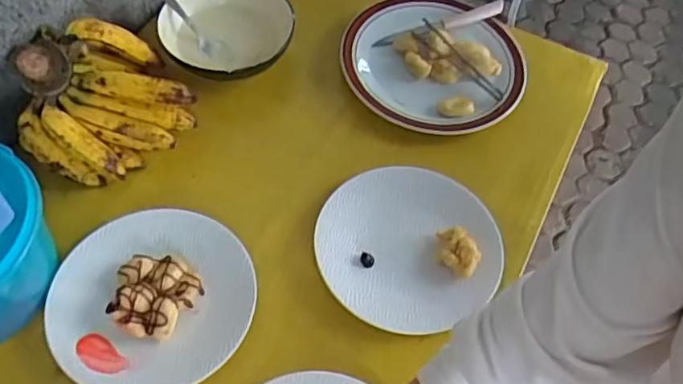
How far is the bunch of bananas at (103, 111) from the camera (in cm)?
72.9
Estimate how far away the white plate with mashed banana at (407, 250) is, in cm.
67.2
